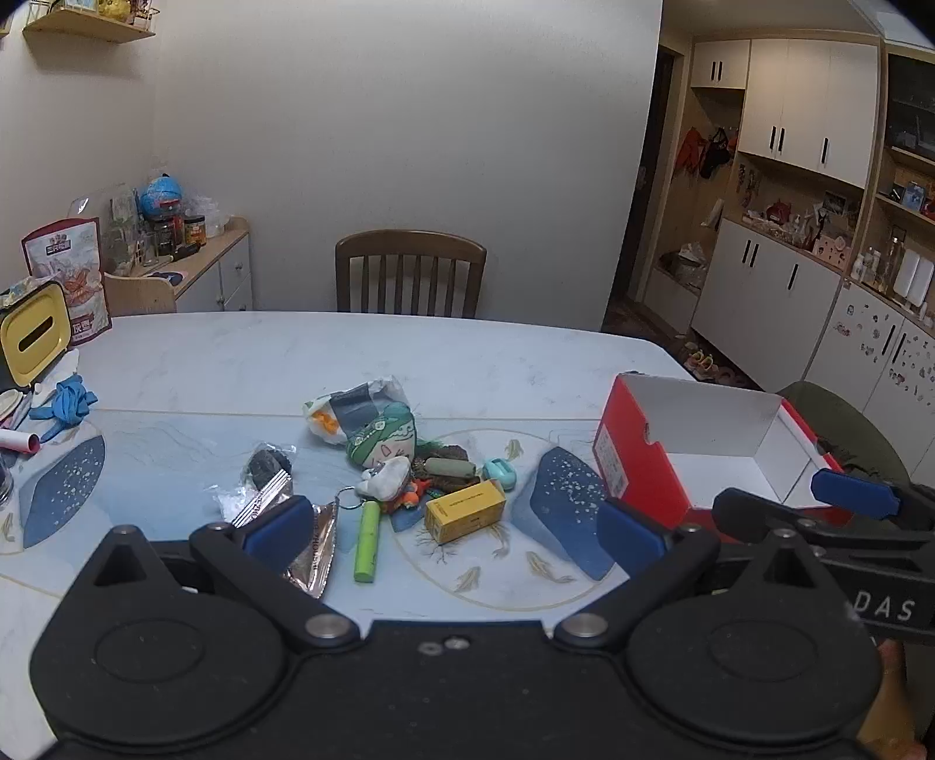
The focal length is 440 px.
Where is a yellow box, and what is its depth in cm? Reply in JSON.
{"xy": [464, 510], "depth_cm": 36.9}
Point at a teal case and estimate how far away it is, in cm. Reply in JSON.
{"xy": [499, 473], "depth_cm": 42.9}
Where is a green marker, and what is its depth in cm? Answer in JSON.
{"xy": [367, 540], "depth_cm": 34.6}
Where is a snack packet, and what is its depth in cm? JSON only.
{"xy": [350, 409], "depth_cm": 45.3}
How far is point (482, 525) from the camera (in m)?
0.389
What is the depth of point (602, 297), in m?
1.507
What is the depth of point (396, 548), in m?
0.360
